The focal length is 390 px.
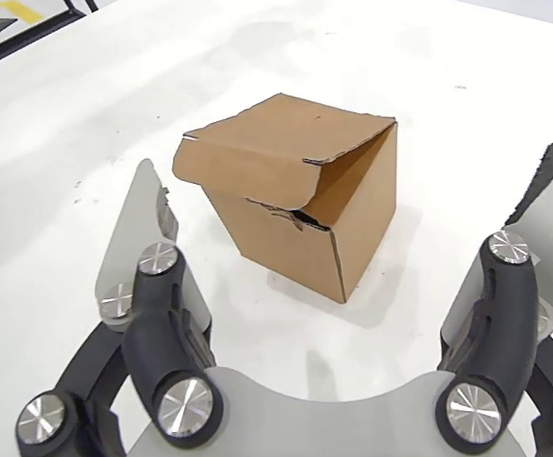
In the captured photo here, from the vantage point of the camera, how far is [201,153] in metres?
0.189

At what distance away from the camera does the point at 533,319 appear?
68 millimetres

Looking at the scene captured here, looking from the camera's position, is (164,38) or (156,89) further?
(164,38)

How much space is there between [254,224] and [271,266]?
0.050 meters

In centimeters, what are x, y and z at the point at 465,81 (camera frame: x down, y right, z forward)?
(-12.9, 16.7, 31.7)

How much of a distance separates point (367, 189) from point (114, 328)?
0.425 ft

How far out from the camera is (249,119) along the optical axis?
0.211 m

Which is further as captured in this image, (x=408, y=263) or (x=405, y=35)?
(x=405, y=35)

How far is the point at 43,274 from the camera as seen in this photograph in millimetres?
319

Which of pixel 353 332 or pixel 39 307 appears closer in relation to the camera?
pixel 353 332

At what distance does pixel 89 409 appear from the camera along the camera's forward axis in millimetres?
83

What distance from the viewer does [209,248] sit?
292 mm

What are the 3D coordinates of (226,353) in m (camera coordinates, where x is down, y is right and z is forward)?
(0.071, -0.030, 0.247)

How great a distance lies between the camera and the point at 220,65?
42.7 cm

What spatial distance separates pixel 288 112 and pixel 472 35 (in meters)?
0.276

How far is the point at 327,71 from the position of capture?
376 millimetres

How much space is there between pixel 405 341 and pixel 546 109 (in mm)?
223
